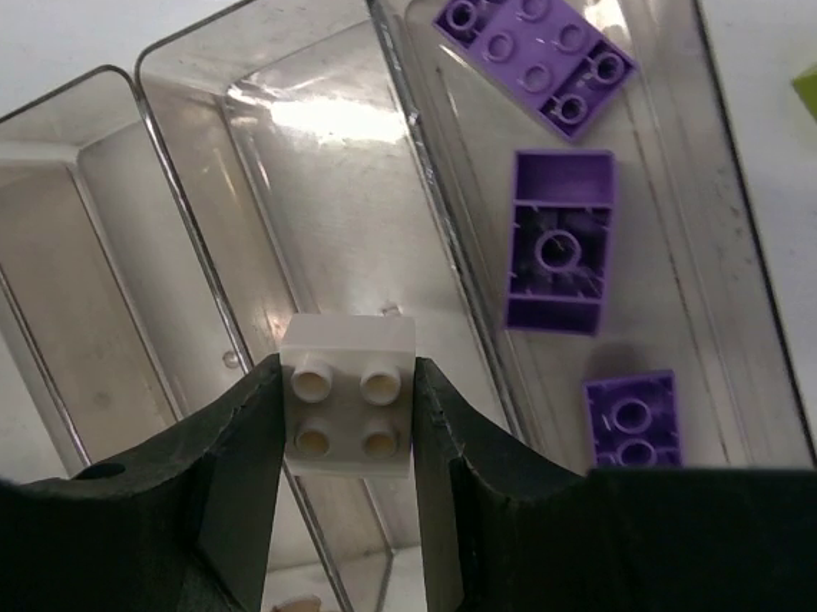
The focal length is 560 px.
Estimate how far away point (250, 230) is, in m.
0.244
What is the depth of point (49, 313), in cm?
27.3
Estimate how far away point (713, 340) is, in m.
0.216
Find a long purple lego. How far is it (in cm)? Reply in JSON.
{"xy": [512, 26], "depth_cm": 18.6}
